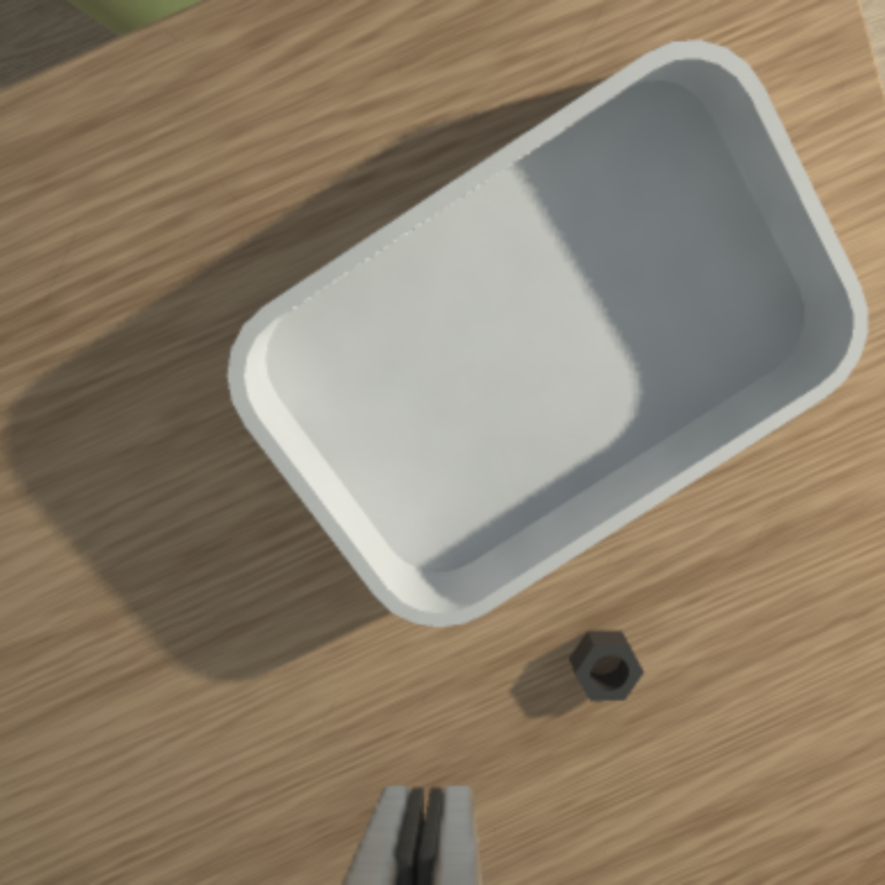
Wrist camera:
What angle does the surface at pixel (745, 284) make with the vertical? 90°
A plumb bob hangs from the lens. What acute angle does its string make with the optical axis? 14°
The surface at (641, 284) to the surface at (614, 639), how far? 18.2 cm
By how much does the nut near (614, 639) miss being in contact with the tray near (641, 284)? 6.2 cm
